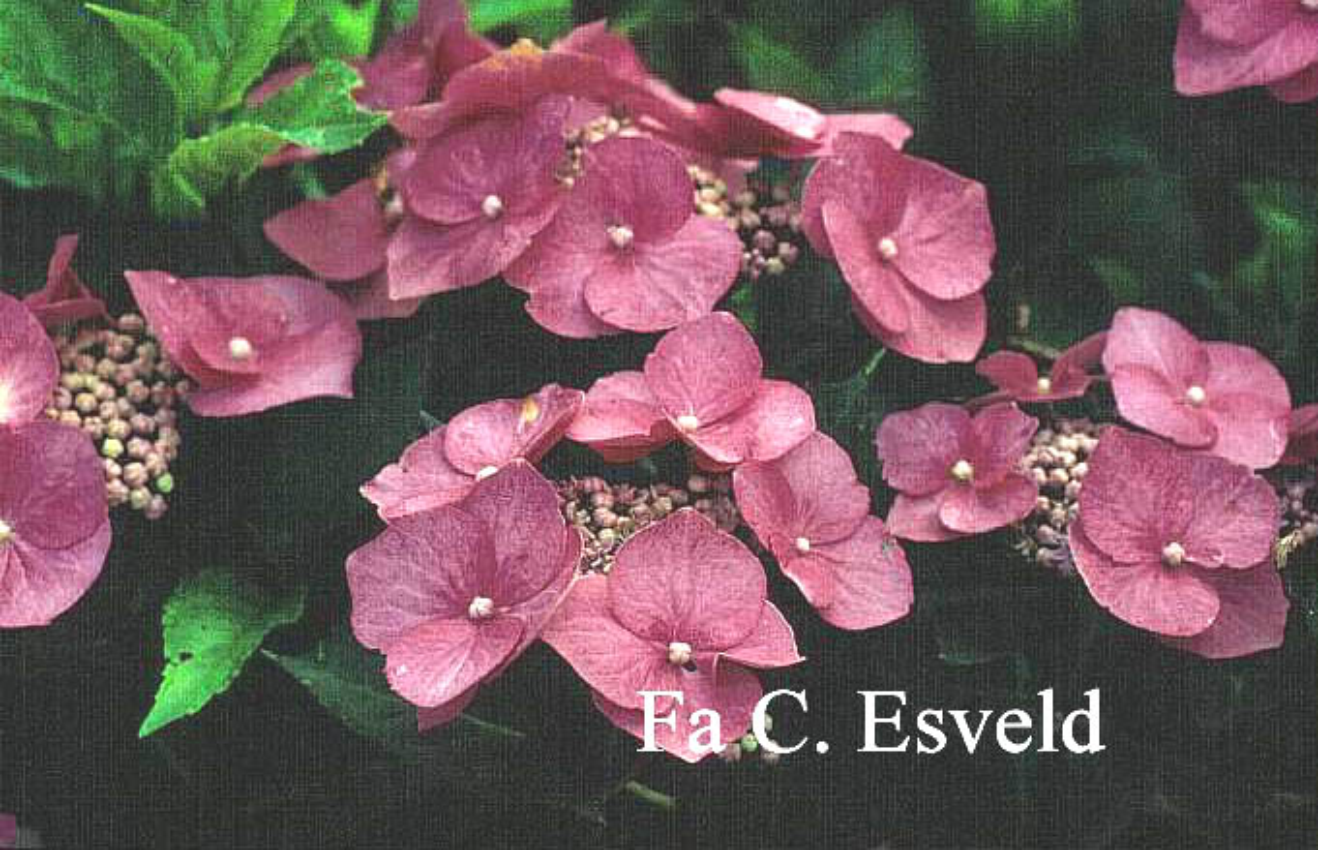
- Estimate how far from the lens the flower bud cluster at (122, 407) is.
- 50.4 centimetres
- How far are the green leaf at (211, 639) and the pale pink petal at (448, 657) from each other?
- 7.5 centimetres
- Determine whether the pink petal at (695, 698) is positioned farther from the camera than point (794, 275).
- No
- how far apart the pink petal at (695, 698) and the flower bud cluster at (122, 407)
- 13.7 centimetres
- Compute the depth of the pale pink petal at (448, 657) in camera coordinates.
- 44.7 centimetres
